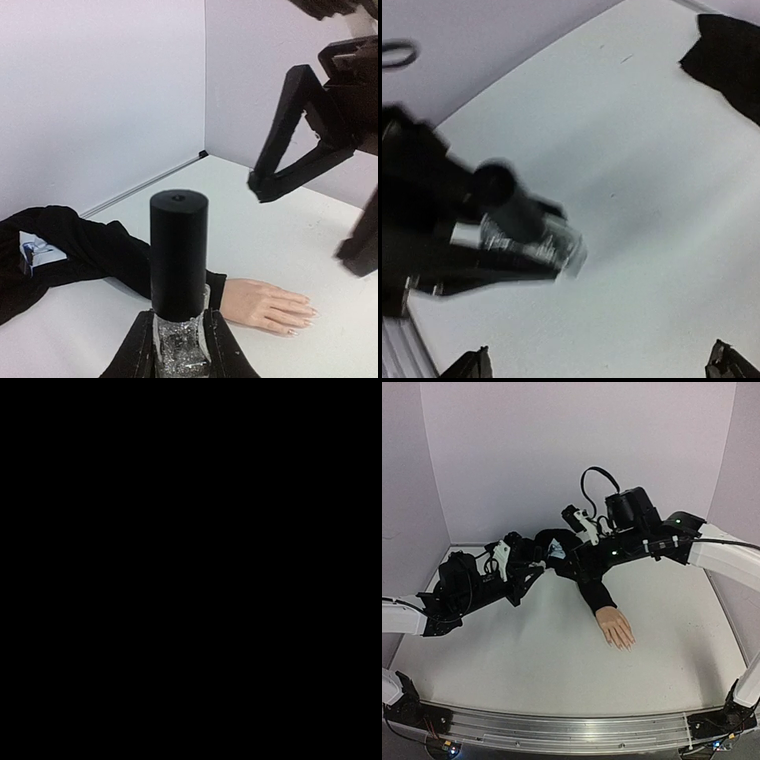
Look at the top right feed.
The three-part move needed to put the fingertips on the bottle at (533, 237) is three centimetres to the left, two centimetres up and four centimetres forward.
